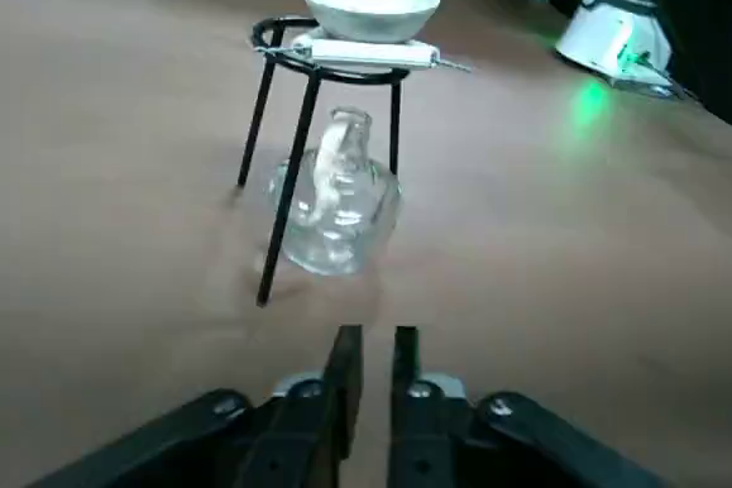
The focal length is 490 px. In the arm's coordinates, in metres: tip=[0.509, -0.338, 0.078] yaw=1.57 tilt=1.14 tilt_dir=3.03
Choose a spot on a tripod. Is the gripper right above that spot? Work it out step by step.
Tripod: at (293, 164)
Going straight down, the gripper lands at: (342, 475)
Offset right in the picture ≈ -0.048 m
Offset up in the picture ≈ 0.097 m
Picture right, in the arm's axes = (cos(yaw), sin(yaw)) = (cos(1.57), sin(1.57)) = (0.001, 1.000)
Picture up, in the arm's axes = (-sin(yaw), cos(yaw)) = (-1.000, 0.001)
Move = offset right · picture right + offset up · picture up = -0.048 · (0.001, 1.000) + 0.097 · (-1.000, 0.001) = (-0.097, -0.048) m
Goal = tip + move = (0.509, -0.338) + (-0.097, -0.048) = (0.412, -0.386) m
Distance to move = √((-0.097)² + (-0.048)²) = 0.108 m
Lined up (within 0.02 m)? 0.108 ≥ 0.02, so no
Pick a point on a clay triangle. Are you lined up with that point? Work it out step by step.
Clay triangle: at (368, 54)
Going straight down, the gripper lands at: (342, 475)
Offset right in the picture ≈ -0.024 m (measured in the arm's xy plane; from this camera angle, the point appears right of the landing spot)
Offset up in the picture ≈ 0.118 m
Picture right, in the arm's axes = (cos(yaw), sin(yaw)) = (cos(1.57), sin(1.57)) = (0.001, 1.000)
Picture up, in the arm's axes = (-sin(yaw), cos(yaw)) = (-1.000, 0.001)
Move = offset right · picture right + offset up · picture up = -0.024 · (0.001, 1.000) + 0.118 · (-1.000, 0.001) = (-0.118, -0.024) m
Goal = tip + move = (0.509, -0.338) + (-0.118, -0.024) = (0.391, -0.362) m
Distance to move = √((-0.118)² + (-0.024)²) = 0.120 m
Lined up (within 0.02 m)? 0.120 ≥ 0.02, so no
